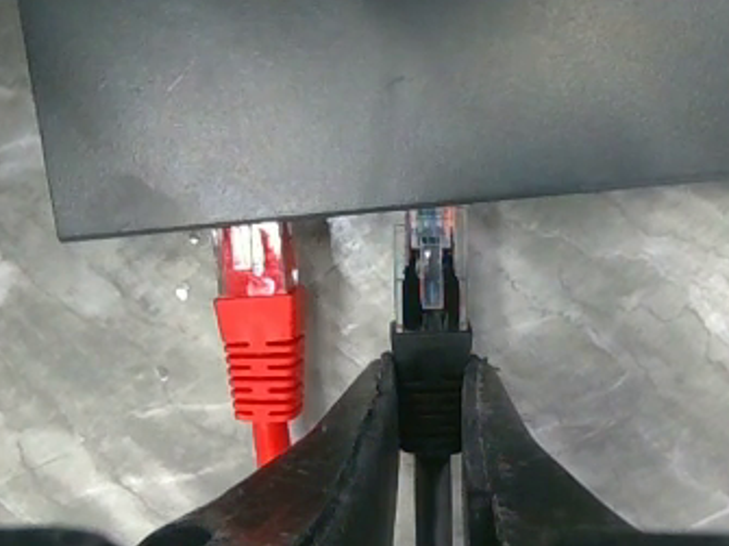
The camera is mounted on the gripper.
**What's the z-distance of the surface at (164,251) from the camera? No need to be exact. Tell me briefly.**
Its depth is about 0.16 m.

**Depth of the surface at (503,497) from the viewer? No need to be exact. Tell me briefly.**
Its depth is about 0.09 m.

**Is the surface at (290,133) more than 0.2 m from where the picture was taken? Write 1 for yes and 0 for no.**
0

**Is it the surface at (636,534) or the surface at (555,90) that's closer to the camera? Tell me briefly.**
The surface at (636,534) is the nearer one.

**Check: the surface at (262,75) nearer than 0.29 m to camera? Write 1 for yes and 0 for no.**
1

**Work out how far the surface at (75,181) is from the camera's viewpoint. No need to be exact. Tell me briefly.**
The depth is 0.13 m.

**How far is the surface at (636,534) located from the surface at (262,75)? No need to be exact. Tell me briefly.**
Somewhere around 0.10 m.

